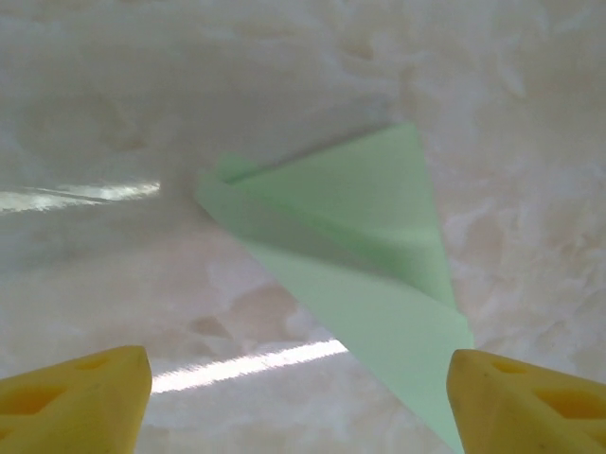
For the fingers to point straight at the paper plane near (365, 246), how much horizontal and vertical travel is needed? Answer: 2.6 cm right, then 0.1 cm up
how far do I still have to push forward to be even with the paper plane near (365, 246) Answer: Roughly 6.1 cm
